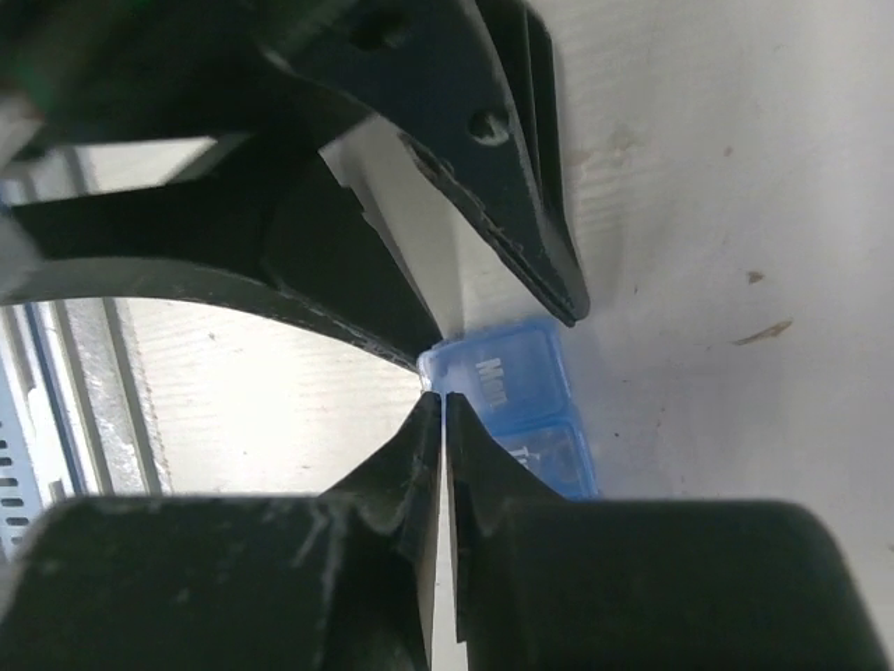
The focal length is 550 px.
required lateral move for the blue organiser strip: right
axial distance tip to the blue organiser strip (inches): 0.4
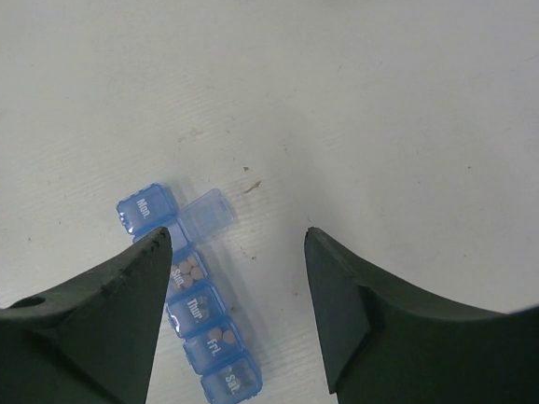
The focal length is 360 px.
required lateral move for the blue organiser strip seen at <218, 356>: left
